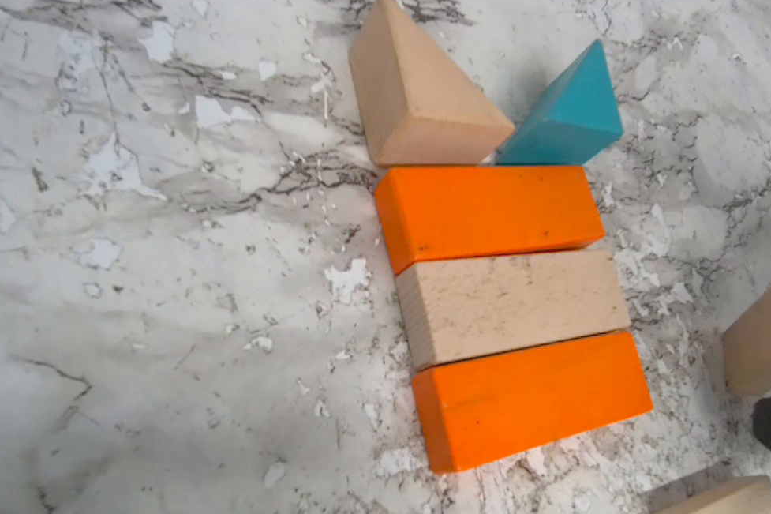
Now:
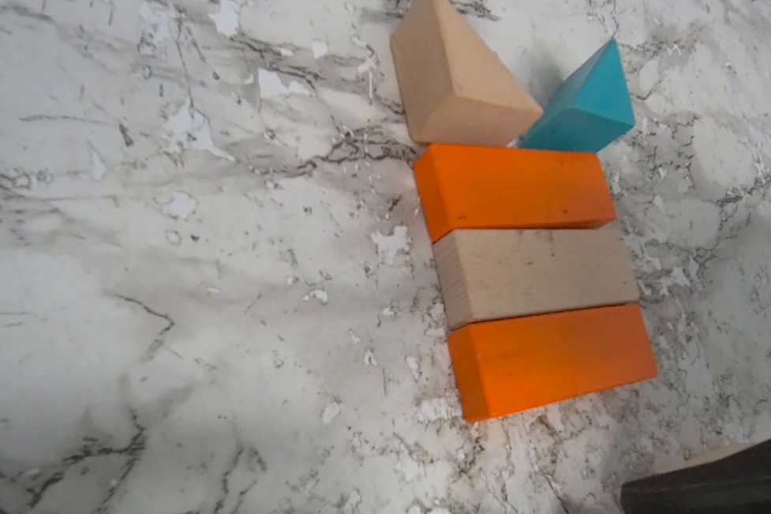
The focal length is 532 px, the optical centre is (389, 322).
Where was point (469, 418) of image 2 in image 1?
[435, 470]
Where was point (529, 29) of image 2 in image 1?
[508, 32]
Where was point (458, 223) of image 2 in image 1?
[420, 255]
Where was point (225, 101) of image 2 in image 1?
[156, 134]
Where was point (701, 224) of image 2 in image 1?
[706, 233]
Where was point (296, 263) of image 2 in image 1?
[236, 308]
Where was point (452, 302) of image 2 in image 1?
[416, 341]
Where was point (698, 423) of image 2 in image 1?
[703, 454]
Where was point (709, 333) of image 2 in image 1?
[714, 353]
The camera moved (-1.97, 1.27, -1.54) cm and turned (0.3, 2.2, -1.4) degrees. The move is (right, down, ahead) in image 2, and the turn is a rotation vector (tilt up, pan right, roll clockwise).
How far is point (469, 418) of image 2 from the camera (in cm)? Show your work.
Same point in image 1: (435, 470)
Lens distortion: small, but non-square pixels can throw off triangulation
Depth by eye ≈ 17.3 cm
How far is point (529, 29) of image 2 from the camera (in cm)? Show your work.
Same point in image 1: (508, 32)
Lens distortion: small, but non-square pixels can throw off triangulation
Depth by eye ≈ 24.8 cm
